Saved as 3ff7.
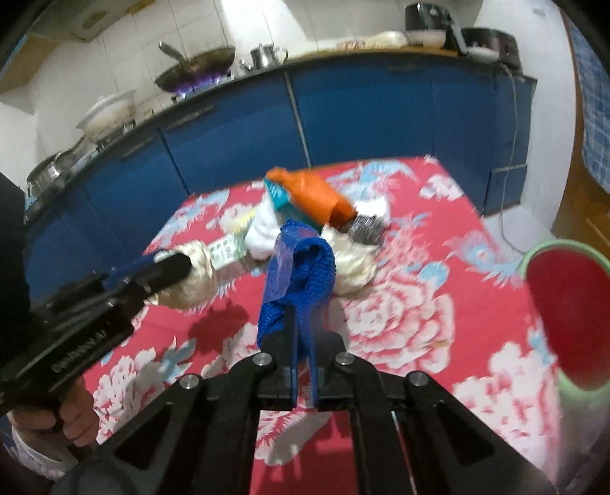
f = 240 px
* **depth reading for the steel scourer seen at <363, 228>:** 22.6 cm
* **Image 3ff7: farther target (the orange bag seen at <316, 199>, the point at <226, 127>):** the point at <226, 127>
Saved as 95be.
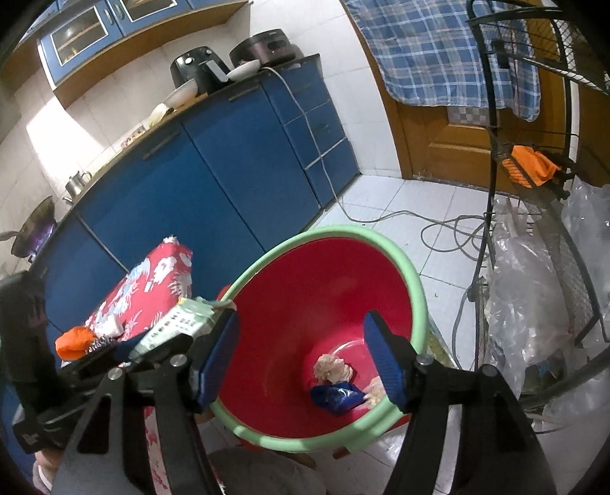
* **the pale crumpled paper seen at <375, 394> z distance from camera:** 30.7 cm
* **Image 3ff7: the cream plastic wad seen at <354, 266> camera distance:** 18.3 cm
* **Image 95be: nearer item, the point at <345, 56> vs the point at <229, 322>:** the point at <229, 322>
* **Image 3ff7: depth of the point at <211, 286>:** 16.2 cm
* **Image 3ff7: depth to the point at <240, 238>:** 28.8 cm
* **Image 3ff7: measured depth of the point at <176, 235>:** 40.7 cm
